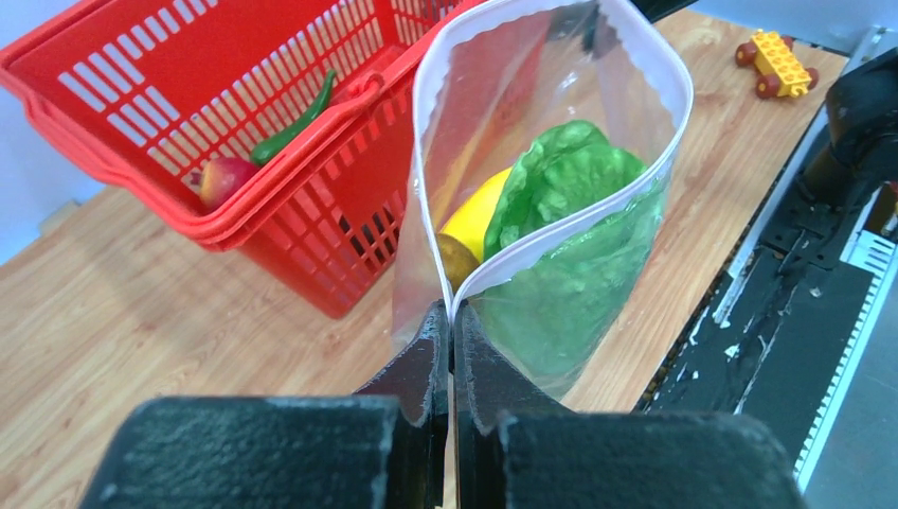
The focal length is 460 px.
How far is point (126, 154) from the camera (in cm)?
46.3
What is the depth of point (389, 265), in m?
0.507
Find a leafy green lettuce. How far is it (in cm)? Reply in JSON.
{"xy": [550, 312], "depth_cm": 16.4}
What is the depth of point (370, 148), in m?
0.355
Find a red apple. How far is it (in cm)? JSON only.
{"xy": [229, 172], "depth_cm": 51.5}
